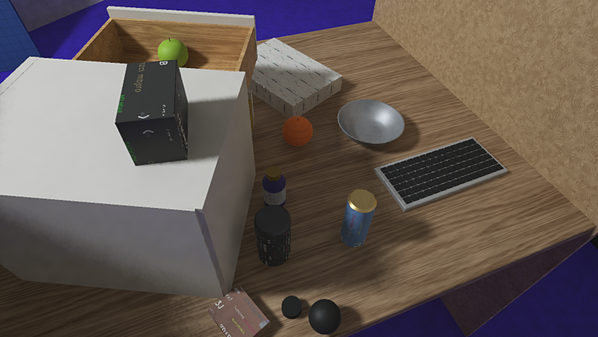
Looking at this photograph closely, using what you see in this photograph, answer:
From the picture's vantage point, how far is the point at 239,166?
65.7 centimetres

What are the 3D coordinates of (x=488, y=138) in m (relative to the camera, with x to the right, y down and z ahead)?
(0.509, -0.080, 0.957)

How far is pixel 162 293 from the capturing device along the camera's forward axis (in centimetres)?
65.8

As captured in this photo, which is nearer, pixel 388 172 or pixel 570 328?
pixel 388 172

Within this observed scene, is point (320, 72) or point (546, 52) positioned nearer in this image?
point (546, 52)

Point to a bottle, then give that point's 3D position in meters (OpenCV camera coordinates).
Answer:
(274,187), at (-0.050, 0.039, 0.733)

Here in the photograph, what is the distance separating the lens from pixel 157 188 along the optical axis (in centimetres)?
46.2

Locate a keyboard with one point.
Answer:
(439, 172)

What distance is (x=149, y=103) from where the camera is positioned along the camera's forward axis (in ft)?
1.480

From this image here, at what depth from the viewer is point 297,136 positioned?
86.9 cm

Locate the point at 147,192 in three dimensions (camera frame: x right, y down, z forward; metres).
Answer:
(-0.195, 0.031, 0.458)

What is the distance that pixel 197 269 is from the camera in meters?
0.567

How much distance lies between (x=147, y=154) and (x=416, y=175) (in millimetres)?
604

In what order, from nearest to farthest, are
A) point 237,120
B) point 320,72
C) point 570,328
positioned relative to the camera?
point 237,120 < point 320,72 < point 570,328

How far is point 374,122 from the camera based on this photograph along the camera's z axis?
98.0 centimetres

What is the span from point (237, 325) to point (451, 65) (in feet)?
3.025

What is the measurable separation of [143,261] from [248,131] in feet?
1.001

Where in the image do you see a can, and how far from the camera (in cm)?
(273, 235), 60.9 cm

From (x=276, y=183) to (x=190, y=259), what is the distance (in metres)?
0.247

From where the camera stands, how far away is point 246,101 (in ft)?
2.202
